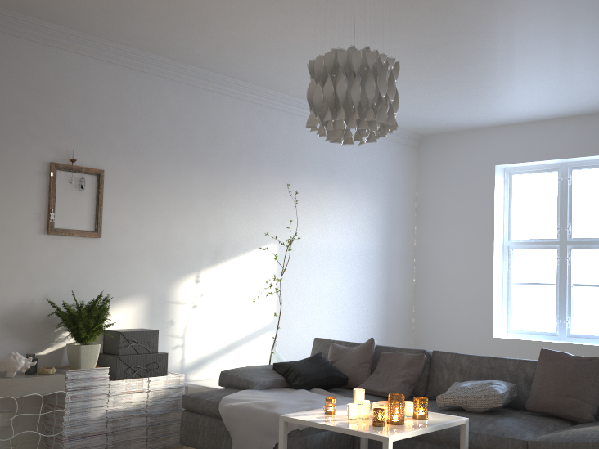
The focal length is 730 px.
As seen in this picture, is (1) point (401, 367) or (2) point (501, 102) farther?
(2) point (501, 102)

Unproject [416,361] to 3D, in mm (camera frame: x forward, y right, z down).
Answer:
(4923, 795, 938)

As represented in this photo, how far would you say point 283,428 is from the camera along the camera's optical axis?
11.9 ft

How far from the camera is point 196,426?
4613 mm

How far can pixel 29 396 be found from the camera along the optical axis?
4.55 meters

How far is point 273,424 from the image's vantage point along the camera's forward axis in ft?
13.6

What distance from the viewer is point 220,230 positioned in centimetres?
579

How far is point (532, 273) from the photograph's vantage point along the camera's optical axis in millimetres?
7182

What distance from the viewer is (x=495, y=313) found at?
7.19 metres

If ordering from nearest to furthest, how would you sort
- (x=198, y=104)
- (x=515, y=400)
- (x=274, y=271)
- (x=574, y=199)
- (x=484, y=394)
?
(x=484, y=394) < (x=515, y=400) < (x=198, y=104) < (x=274, y=271) < (x=574, y=199)

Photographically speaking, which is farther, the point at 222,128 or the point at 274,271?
the point at 274,271

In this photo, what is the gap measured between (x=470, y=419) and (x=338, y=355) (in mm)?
1483

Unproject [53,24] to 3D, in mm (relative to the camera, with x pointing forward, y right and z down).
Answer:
(4670, -1570, -1279)

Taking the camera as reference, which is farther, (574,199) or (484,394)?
(574,199)

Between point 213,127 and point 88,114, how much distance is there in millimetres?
1118

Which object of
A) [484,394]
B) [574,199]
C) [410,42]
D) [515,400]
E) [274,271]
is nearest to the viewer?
[484,394]

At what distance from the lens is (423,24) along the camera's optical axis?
451 centimetres

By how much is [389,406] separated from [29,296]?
2.44m

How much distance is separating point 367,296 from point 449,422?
3.60 meters

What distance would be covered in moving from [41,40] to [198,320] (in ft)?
7.52

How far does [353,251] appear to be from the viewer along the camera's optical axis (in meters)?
7.04

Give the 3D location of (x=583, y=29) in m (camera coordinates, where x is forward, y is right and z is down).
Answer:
(4.52, 1.76, -1.20)

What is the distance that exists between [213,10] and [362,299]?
3602 millimetres
